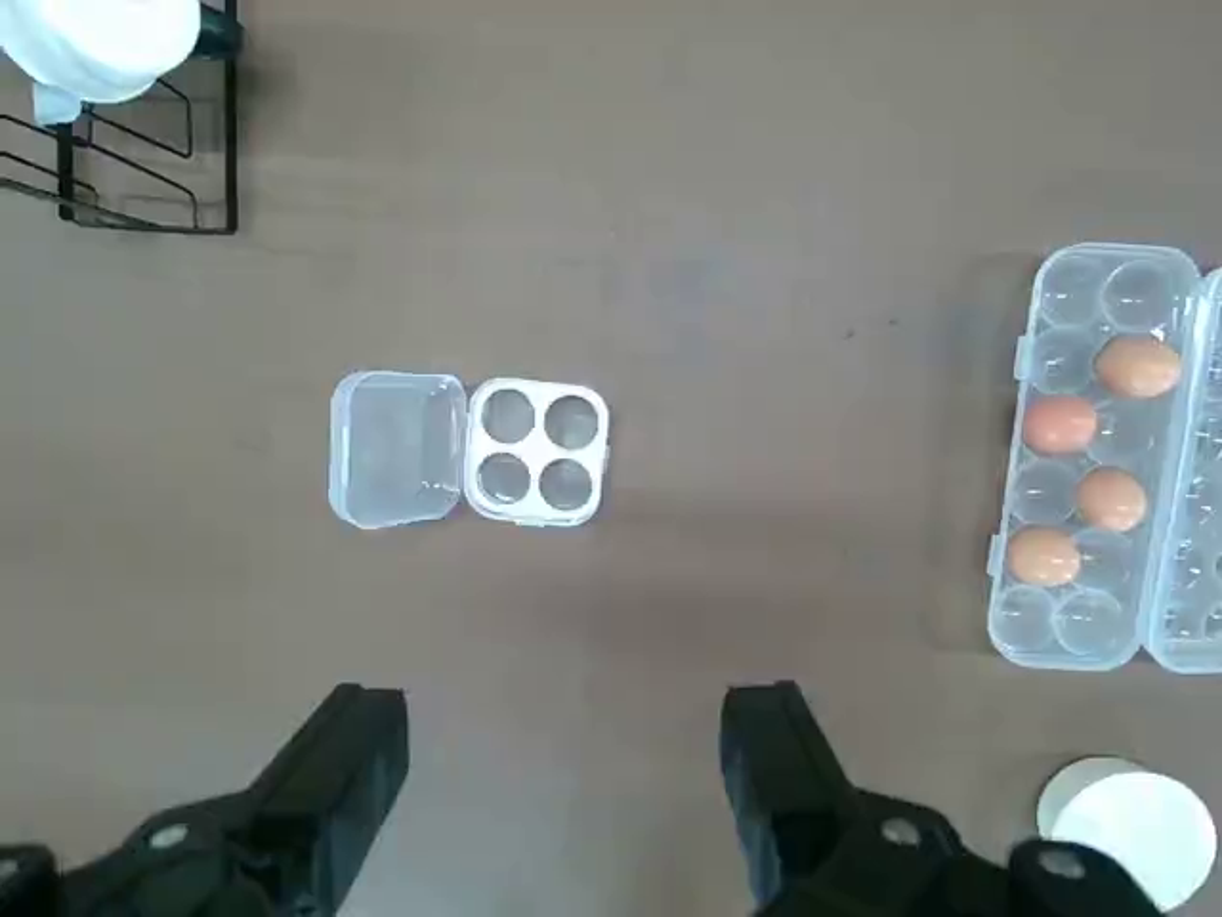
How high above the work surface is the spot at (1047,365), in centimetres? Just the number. 1.5
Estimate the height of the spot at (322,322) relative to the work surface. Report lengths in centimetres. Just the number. 0.0
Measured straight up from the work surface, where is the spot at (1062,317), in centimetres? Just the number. 1.8
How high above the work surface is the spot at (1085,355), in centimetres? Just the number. 2.0
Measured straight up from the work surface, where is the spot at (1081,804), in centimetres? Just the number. 4.2
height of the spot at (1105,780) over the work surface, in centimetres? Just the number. 4.1
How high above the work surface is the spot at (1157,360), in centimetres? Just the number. 4.9
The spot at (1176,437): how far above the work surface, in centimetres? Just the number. 2.8
